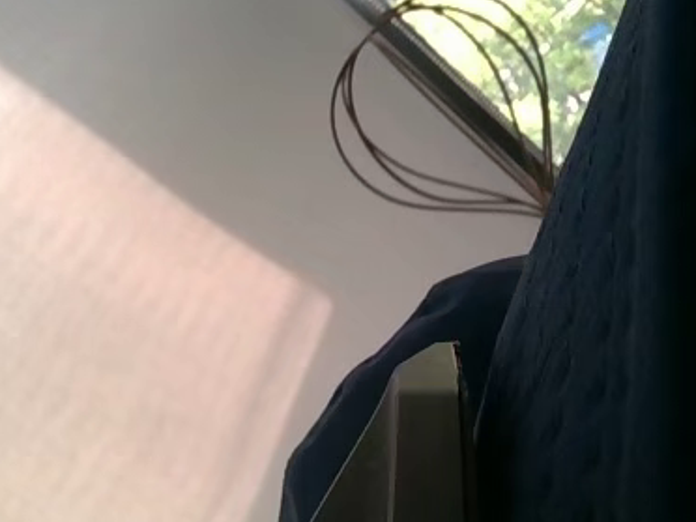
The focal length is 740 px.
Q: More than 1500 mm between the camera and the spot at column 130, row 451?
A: no
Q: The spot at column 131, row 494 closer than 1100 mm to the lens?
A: yes
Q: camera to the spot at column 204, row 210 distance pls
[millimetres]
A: 763 mm
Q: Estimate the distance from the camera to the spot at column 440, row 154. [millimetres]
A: 890 mm
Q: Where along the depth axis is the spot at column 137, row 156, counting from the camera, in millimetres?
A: 747 mm
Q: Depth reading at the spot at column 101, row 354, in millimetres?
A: 691 mm
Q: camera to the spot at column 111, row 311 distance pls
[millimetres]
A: 704 mm
